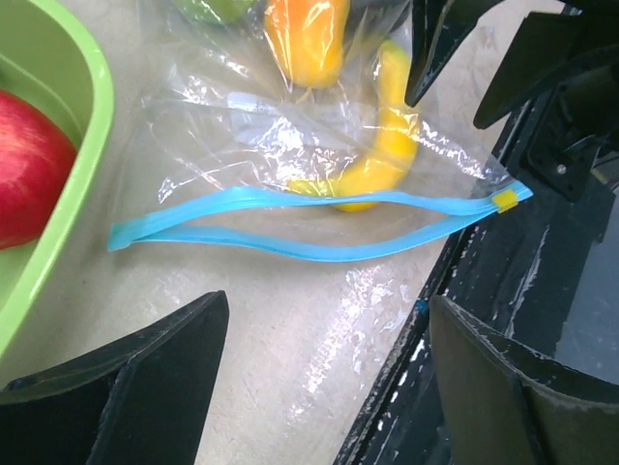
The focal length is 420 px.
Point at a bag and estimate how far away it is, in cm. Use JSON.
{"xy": [289, 164], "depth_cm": 30.1}
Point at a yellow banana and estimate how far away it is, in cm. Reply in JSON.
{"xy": [374, 173], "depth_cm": 30.0}
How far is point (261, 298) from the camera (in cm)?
27.1
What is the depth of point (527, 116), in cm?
41.0
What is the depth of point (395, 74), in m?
0.338
